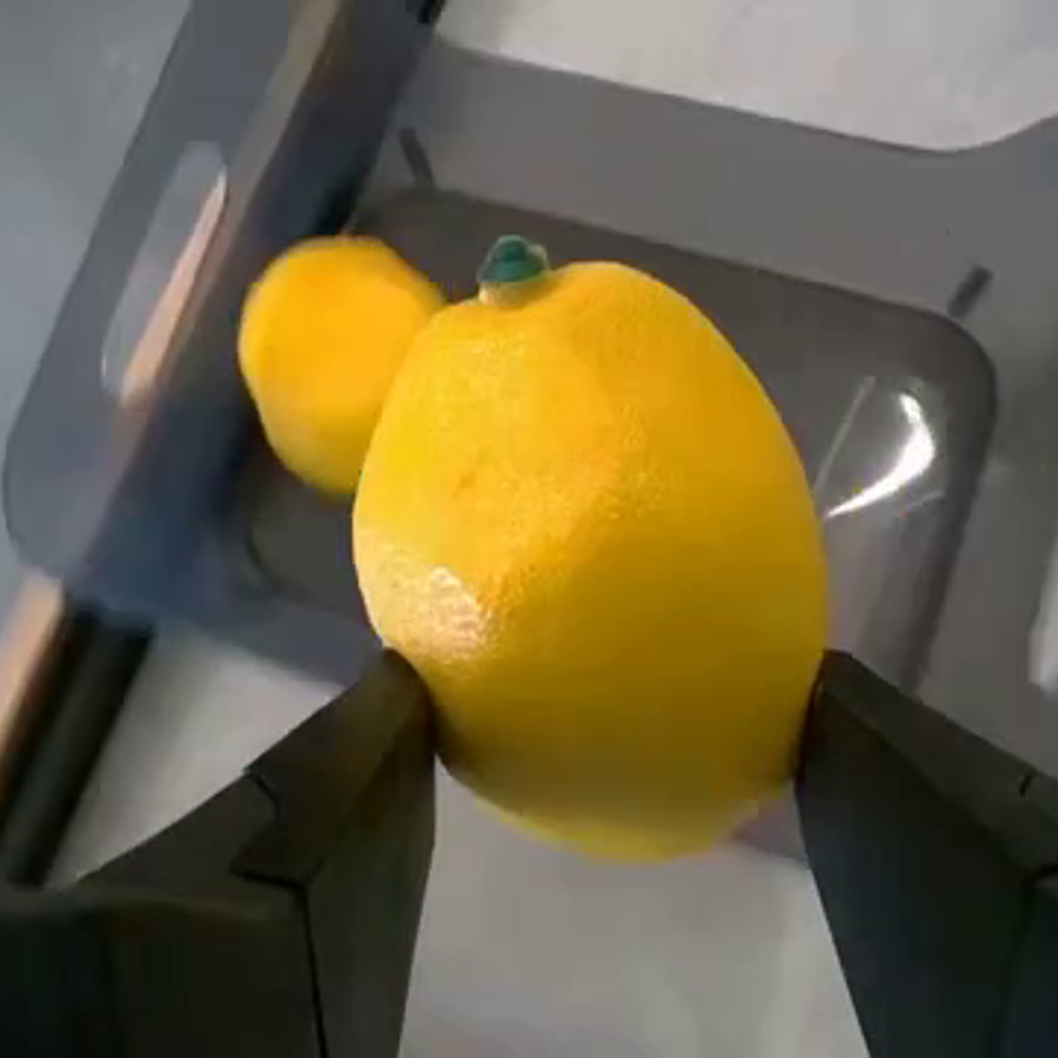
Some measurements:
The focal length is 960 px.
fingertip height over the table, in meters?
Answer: I'd estimate 0.127 metres.
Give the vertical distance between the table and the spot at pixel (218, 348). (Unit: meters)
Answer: It's 0.046 metres up.
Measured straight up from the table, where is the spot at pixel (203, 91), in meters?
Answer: Its height is 0.073 metres.
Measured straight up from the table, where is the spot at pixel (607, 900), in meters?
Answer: It's 0.000 metres up.
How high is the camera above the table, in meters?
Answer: It's 0.238 metres up.
